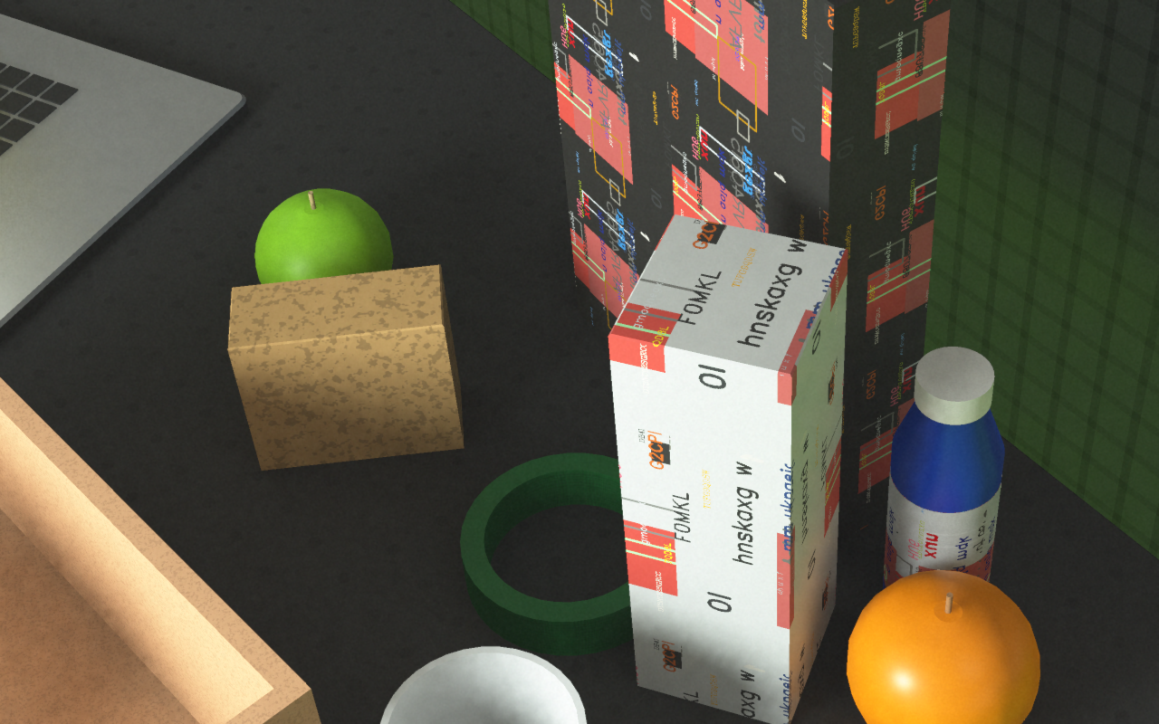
Tell me the distance from the viewpoint to pixel (162, 389). In millimetres, please.
approximately 977 millimeters

The box near (731, 462) — depth? In millimetres, please.
approximately 703 millimeters

depth from camera for the bottle near (945, 471)
In millimetres, please.
approximately 763 millimeters

Give me the direct distance from pixel (726, 132) to the box near (731, 462). In millimetres, please.
approximately 144 millimeters

From this vantage point, how far off is pixel (270, 415)? In millimetres, please.
approximately 906 millimeters

Tell me the distance from the camera to pixel (184, 151). In millimetres, please.
approximately 1094 millimeters

how about pixel (828, 109), is it farther than 1200 millimeters from the camera
(Y/N)
N

Estimate the distance between the camera and pixel (726, 132). In millimetres, please.
approximately 771 millimeters

